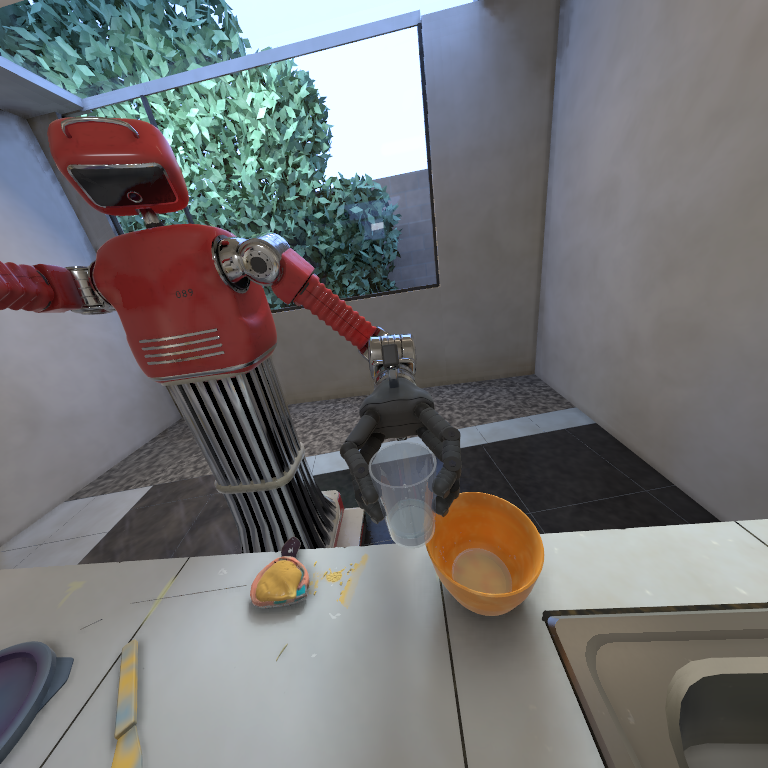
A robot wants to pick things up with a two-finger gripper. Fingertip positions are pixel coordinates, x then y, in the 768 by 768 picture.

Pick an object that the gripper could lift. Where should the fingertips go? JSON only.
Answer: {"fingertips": [[247, 594], [311, 565]]}

